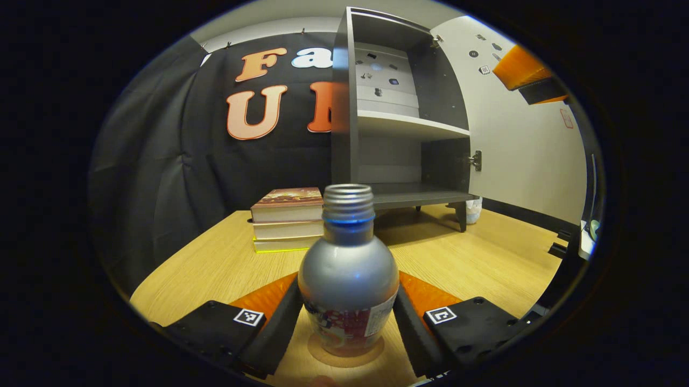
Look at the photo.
(1) Depth check: which is nearer the camera, the point at (x=422, y=287) or the point at (x=321, y=134)?
Solution: the point at (x=422, y=287)
(2) Compute the depth of the point at (x=407, y=270) in camera coordinates. No need to be exact.
Solution: ~295 millimetres
(3) Am I right that the point at (x=357, y=244) is closer to the camera than the point at (x=259, y=282), or not?
Solution: yes
(4) the camera and the point at (x=361, y=90) less than 230 millimetres apart?
Solution: no
(5) How far does the point at (x=225, y=198) lie from the point of view of this shot? No need to be exact.
Solution: ~732 millimetres
